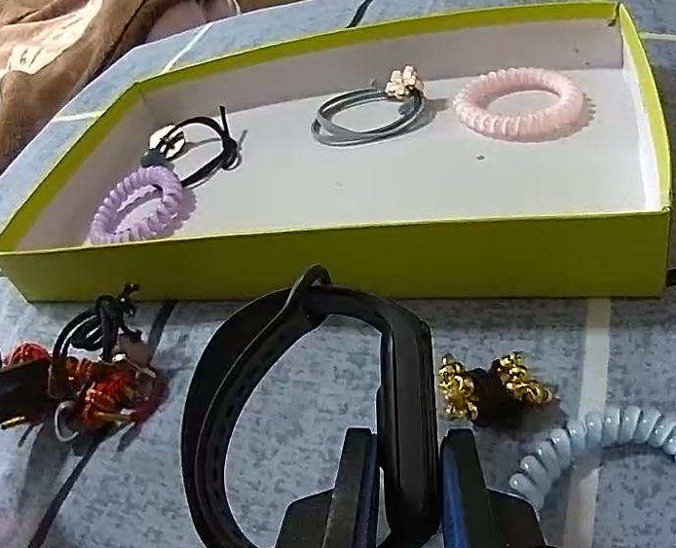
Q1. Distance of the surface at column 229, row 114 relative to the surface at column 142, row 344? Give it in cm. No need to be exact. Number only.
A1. 17

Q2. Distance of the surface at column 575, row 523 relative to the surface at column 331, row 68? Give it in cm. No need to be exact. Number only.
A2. 25

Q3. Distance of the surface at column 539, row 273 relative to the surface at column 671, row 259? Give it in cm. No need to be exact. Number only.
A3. 5

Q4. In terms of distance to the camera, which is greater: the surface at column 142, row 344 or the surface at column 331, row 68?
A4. surface at column 331, row 68

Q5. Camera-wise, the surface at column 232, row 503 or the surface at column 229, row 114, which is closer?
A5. surface at column 232, row 503

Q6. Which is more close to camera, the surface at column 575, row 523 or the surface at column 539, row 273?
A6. surface at column 575, row 523

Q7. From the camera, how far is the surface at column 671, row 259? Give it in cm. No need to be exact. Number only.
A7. 16

